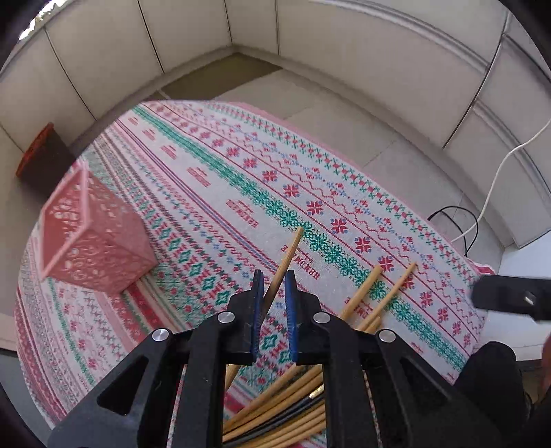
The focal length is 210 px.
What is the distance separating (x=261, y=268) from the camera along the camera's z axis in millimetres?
181

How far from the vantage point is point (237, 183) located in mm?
218

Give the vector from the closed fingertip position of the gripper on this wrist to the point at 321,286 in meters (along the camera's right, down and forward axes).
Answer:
(0.039, 0.017, 0.042)

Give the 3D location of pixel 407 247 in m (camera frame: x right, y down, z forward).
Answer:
(0.131, 0.022, 0.181)

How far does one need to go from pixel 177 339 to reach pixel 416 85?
2.287 ft

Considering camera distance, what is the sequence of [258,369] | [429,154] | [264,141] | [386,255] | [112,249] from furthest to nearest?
1. [429,154]
2. [264,141]
3. [386,255]
4. [258,369]
5. [112,249]

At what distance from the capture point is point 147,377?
0.044 meters

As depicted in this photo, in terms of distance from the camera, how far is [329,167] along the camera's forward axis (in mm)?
222

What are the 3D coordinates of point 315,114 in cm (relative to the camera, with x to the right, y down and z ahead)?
(13.4, -37.6, 64.0)

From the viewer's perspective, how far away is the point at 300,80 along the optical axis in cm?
74.4

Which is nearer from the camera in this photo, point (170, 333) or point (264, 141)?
point (170, 333)

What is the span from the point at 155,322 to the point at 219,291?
2.93 inches

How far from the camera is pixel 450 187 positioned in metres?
0.515

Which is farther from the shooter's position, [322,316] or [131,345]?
[131,345]

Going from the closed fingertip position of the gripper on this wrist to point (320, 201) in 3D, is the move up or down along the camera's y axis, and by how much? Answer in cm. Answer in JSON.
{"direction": "up", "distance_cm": 5.9}

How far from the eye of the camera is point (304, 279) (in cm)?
17.6

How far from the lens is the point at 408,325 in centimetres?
15.1

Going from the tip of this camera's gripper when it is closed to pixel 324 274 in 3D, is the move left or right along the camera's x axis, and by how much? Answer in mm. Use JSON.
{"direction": "right", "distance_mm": 43}

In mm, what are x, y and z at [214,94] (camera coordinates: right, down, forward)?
(-248, -532, 723)

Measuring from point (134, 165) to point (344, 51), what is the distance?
2.264ft

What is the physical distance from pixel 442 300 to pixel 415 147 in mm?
631

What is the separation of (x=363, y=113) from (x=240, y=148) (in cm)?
62.7

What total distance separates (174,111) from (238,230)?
0.827 ft

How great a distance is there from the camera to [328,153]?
9.06 inches

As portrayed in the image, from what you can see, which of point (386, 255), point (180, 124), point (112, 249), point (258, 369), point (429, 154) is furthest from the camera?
point (429, 154)

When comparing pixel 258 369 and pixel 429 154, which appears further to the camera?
pixel 429 154

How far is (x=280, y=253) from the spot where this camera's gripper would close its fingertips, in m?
0.057
